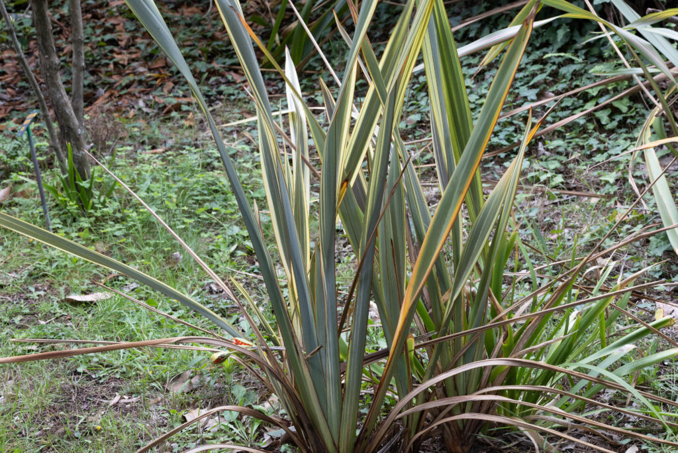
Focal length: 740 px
[request] Work out how long the metal stake is. Round it.
[reply] about 0.3 meters
[request] Determine the distance from the metal stake at column 36, row 166 to the curled dead leaf at column 87, row 298. Round it.
[reply] about 0.5 meters
[request] Would you say the metal stake is wider than 0.03 meters?
[reply] no
